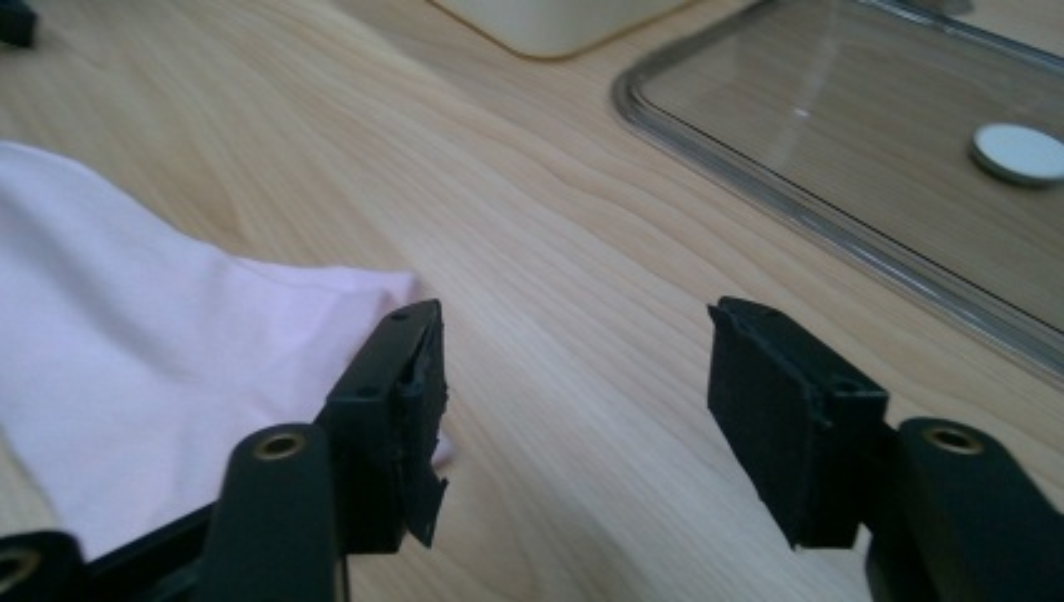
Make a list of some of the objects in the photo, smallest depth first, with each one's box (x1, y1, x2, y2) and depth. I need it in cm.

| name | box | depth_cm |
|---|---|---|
| black plastic part | [896, 419, 1064, 602] | 6.2 |
| black plastic part | [316, 301, 447, 554] | 8.1 |
| black plastic part | [708, 298, 888, 547] | 8.4 |
| pink cloth | [0, 143, 417, 559] | 16.2 |
| white round cap | [974, 123, 1064, 186] | 22.3 |
| clear plastic lid | [615, 0, 1064, 379] | 24.2 |

